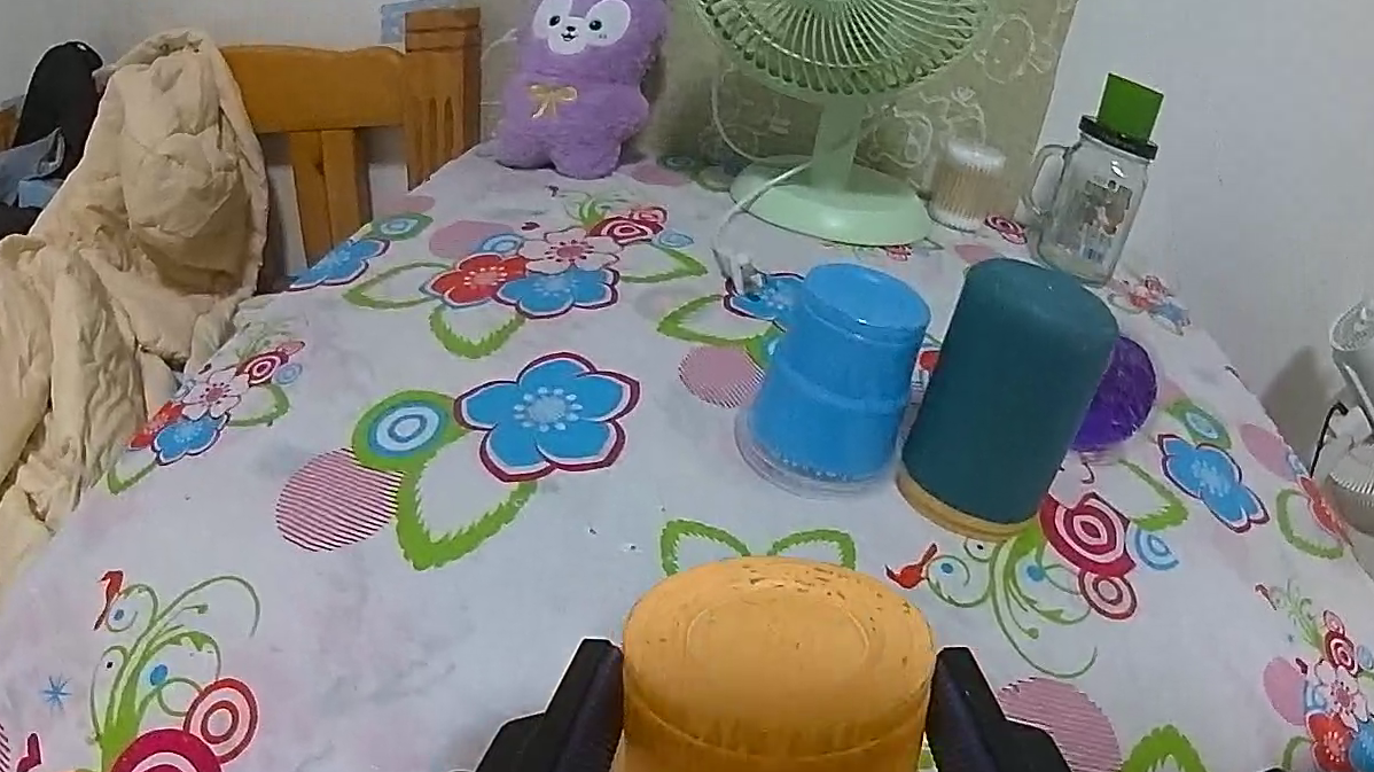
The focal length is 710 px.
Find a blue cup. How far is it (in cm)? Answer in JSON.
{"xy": [836, 384], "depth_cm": 27.9}
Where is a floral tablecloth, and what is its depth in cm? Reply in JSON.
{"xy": [395, 499], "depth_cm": 26.4}
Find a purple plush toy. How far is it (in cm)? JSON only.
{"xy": [590, 63], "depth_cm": 51.7}
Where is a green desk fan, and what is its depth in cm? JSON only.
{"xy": [842, 17], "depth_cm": 39.2}
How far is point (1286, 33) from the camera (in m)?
0.496
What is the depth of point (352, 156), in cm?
61.9
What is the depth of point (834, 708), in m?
0.102
